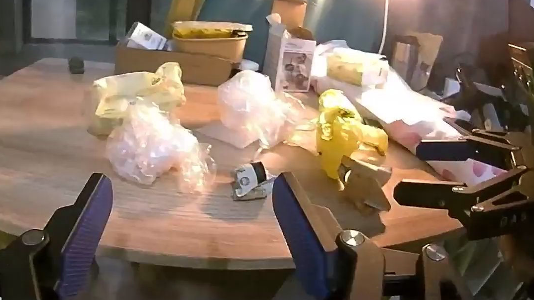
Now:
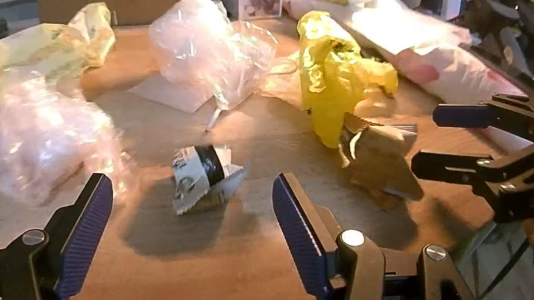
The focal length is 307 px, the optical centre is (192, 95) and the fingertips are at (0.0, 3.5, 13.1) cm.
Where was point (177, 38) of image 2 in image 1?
[237, 98]
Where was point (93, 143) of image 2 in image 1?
[187, 152]
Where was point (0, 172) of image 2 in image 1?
[121, 160]
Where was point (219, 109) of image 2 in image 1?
[261, 147]
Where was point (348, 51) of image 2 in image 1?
[350, 117]
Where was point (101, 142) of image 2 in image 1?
[194, 152]
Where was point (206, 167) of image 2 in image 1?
[257, 173]
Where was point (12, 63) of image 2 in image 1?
[122, 95]
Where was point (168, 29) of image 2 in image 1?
[232, 91]
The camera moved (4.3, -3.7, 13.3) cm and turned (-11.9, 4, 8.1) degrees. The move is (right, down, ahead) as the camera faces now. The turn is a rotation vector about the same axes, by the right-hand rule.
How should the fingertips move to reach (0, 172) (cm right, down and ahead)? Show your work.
Match in image 1: (121, 160)
Lens distortion: too large to triangulate
Depth by eye ≈ 16.7 cm
Right of the camera ≈ -12.6 cm
Down from the camera ≈ 5.0 cm
From the fingertips = (right, down, depth) - fingertips = (-12.6, 5.0, 16.7) - (0.0, 3.5, 13.1) = (-12.6, 1.5, 3.6) cm
Is that point where the fingertips would close? no
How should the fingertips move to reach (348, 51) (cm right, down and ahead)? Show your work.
Match in image 1: (350, 117)
Lens distortion: too large to triangulate
Depth by eye ≈ 23.8 cm
Right of the camera ≈ 13.4 cm
Down from the camera ≈ -3.8 cm
From the fingertips = (right, down, depth) - fingertips = (13.4, -3.8, 23.8) - (0.0, 3.5, 13.1) = (13.4, -7.3, 10.7) cm
Is that point where the fingertips would close? no
